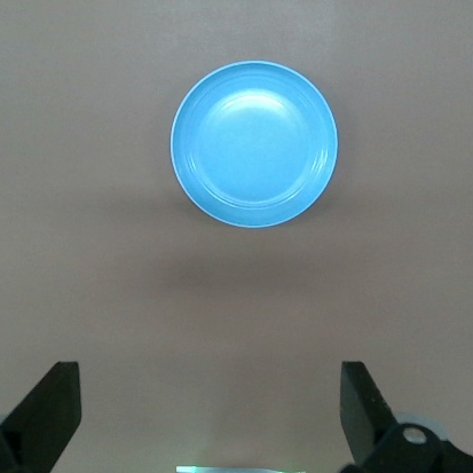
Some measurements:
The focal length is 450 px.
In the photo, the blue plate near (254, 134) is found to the right of the gripper.
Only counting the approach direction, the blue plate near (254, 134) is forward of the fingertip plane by 0.38 m.
